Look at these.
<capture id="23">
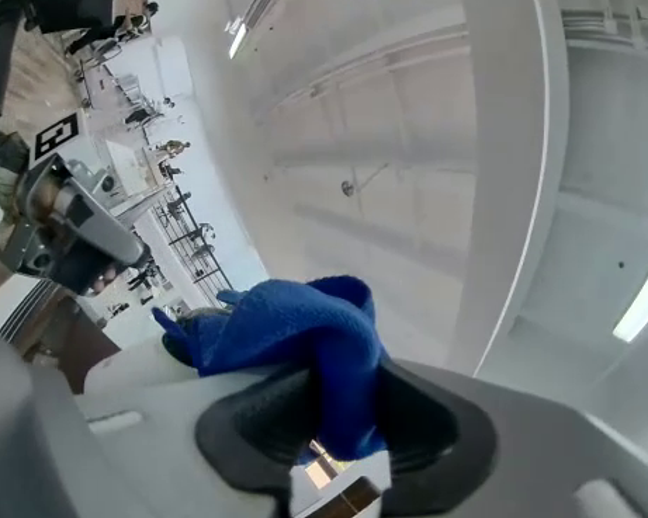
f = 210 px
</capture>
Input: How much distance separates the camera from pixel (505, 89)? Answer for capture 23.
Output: Looking through the camera, pixel (505, 89) is about 35.8 cm away.
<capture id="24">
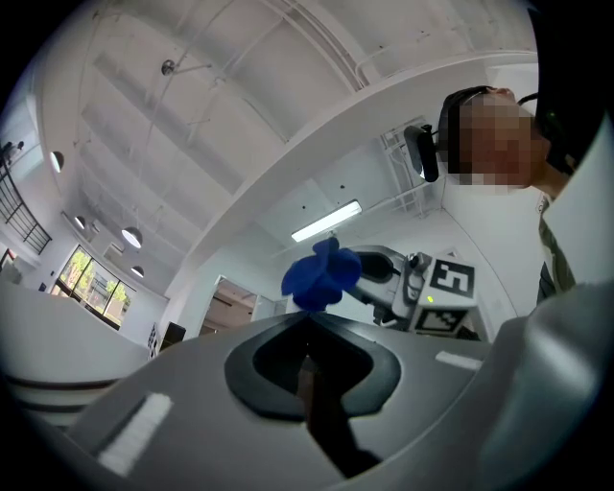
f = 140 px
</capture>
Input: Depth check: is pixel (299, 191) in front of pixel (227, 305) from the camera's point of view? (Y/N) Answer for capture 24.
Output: Y
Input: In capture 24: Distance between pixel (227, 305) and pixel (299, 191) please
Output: A string stretched from pixel (227, 305) to pixel (299, 191) would measure 449.7 cm.
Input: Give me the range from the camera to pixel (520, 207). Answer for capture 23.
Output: The depth of pixel (520, 207) is 49.1 cm.
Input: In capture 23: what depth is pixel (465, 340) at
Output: The depth of pixel (465, 340) is 98.4 cm.
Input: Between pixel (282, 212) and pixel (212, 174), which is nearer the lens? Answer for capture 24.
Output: Weighing pixel (212, 174) against pixel (282, 212) for camera distance, the nearer is pixel (212, 174).
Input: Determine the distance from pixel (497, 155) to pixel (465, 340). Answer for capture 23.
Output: The direct distance between pixel (497, 155) and pixel (465, 340) works out to 96.4 cm.
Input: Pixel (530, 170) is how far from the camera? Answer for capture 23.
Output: The distance between the lens and pixel (530, 170) is 41.7 cm.
